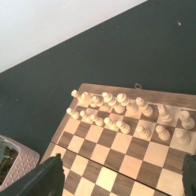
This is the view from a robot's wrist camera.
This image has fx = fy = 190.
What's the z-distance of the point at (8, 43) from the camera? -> roughly 74 centimeters
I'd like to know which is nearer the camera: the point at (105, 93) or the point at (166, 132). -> the point at (166, 132)
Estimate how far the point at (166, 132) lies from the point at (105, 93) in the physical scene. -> roughly 11 centimeters
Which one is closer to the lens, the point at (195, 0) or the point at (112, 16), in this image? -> the point at (195, 0)
